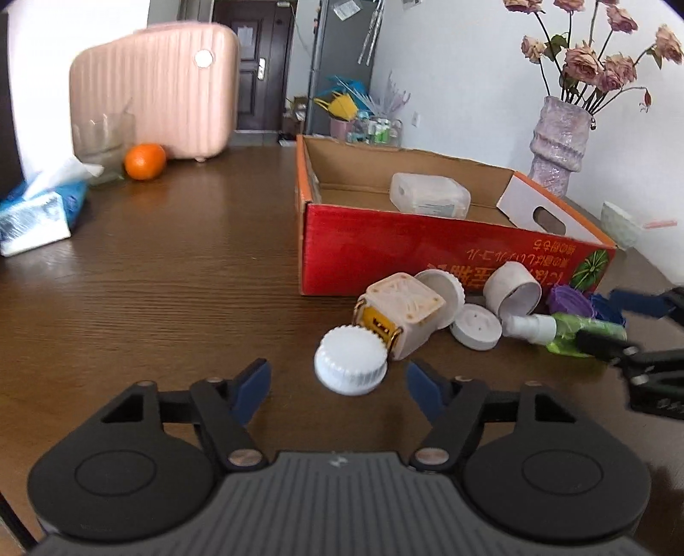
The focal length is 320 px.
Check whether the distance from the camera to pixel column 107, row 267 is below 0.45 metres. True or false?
true
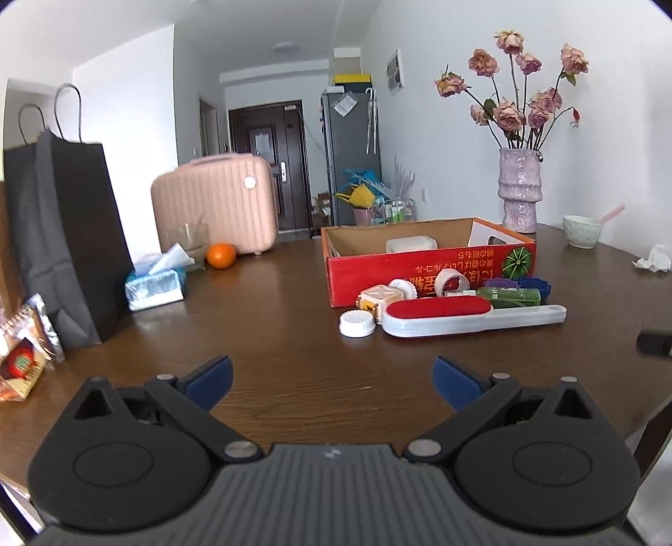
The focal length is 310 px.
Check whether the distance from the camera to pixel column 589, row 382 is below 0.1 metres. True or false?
false
